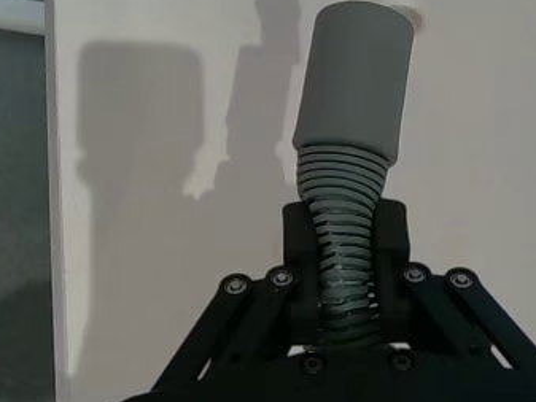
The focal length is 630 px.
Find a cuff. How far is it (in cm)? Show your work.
Position in the image: (355, 77)
Opposite edges: (307, 70), (404, 88)
Apparent size = sqrt((404 - 307)**2 + (88 - 70)**2) = 99 px
Real size ~ 2.8 cm
Distance from the camera = focal length * real size / apparent size = 630 * 2.8 / 99 = 17.8 cm
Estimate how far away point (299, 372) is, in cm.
11.9
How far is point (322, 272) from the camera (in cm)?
15.7
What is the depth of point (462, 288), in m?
0.148
